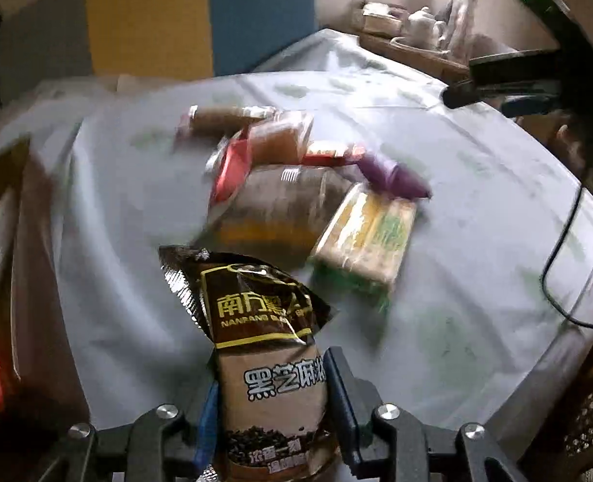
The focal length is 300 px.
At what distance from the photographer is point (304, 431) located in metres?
0.08

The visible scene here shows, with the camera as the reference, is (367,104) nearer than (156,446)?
No

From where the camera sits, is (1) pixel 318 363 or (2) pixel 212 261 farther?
(2) pixel 212 261

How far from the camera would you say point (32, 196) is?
5.93 inches

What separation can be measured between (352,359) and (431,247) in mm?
109

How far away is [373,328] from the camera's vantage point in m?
0.15

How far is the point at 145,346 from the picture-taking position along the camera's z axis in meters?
0.13

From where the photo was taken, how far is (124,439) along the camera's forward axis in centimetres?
5.9

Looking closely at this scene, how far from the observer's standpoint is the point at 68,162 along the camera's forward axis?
0.742 feet

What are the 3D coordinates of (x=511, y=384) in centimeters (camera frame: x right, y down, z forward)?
(13.1, 8.0, 12.9)

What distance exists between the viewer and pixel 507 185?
296 mm

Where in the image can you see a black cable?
(557, 247)

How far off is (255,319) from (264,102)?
12.74 inches

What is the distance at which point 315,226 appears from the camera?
17.3 centimetres

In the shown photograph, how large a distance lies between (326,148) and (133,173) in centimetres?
16.8

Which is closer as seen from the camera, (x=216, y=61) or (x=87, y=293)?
(x=87, y=293)

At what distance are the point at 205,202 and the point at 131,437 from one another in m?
0.17

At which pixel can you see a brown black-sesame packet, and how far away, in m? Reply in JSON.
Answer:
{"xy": [264, 306], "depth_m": 0.106}

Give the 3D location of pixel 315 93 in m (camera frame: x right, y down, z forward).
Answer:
(0.030, -0.212, 0.392)
